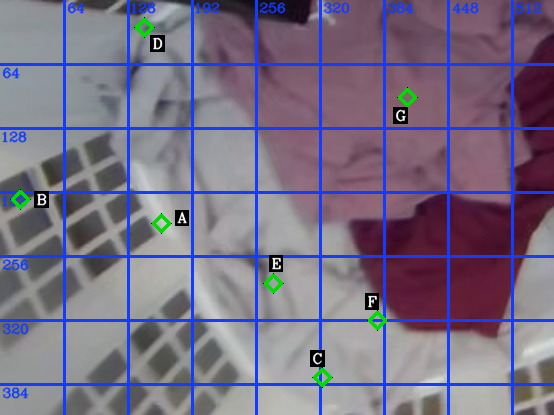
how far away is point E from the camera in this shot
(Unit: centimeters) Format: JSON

{"estimate_cm": 40.1}

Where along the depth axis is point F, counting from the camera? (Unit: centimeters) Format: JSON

{"estimate_cm": 38.3}

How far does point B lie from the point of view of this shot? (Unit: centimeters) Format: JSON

{"estimate_cm": 31.7}

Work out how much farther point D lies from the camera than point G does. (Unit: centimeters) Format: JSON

{"estimate_cm": 8.2}

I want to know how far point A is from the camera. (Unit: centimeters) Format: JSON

{"estimate_cm": 40.6}

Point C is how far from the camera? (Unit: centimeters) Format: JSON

{"estimate_cm": 40.6}

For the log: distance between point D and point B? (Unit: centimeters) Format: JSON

{"estimate_cm": 13.8}

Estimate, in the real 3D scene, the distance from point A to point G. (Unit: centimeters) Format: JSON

{"estimate_cm": 20.2}

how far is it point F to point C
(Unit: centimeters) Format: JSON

{"estimate_cm": 6.3}

